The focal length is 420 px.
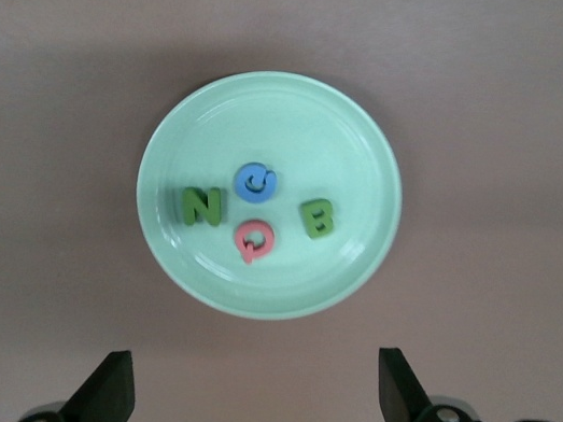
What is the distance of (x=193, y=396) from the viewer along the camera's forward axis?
0.416 metres

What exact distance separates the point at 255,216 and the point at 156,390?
0.214 metres

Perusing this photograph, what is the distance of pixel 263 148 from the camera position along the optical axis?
322 mm

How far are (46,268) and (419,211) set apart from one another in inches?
12.82

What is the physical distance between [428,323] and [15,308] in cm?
38.0

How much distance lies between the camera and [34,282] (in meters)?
0.372

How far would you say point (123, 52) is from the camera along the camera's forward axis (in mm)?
302

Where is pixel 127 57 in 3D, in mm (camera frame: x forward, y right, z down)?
(303, -113, -113)

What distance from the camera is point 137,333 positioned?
0.390 meters

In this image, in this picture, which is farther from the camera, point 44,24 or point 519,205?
point 519,205

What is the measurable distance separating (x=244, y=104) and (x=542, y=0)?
0.221m

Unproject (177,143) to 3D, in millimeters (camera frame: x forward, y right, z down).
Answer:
(313, -78, -51)

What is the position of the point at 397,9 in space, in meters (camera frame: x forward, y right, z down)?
(0.289, 0.082, -0.142)

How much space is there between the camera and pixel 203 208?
332 millimetres

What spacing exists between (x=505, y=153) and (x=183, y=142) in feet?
0.822

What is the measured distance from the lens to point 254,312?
1.157 feet

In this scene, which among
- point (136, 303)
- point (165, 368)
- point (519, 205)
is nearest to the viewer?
point (519, 205)

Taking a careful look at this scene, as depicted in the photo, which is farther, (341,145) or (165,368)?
(165,368)

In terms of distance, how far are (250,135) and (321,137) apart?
0.054 meters

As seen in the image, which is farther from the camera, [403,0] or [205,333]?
[205,333]

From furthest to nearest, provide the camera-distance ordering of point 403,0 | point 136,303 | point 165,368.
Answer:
point 165,368 → point 136,303 → point 403,0

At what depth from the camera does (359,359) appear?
15.61 inches

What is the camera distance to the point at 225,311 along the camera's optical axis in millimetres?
380
